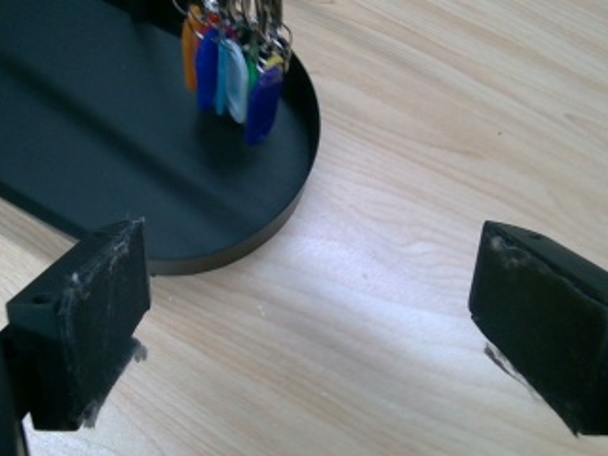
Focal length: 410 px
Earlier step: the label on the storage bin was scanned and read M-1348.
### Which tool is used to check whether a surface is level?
A spirit level

### depth check: the tags at (x=228, y=65) vs point (x=75, y=65), which is farther
Point (x=75, y=65).

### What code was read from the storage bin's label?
M-1348

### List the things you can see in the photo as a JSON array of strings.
["black tray-like base with a rounded end", "colourful tags on metal rings", "pale wood-grain surface", "two dark gripper jaws"]

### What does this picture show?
A gripper's two dark jaws are open above a pale wood-grain surface, near a black tray-like base with a bunch of colourful tags on metal rings above it.

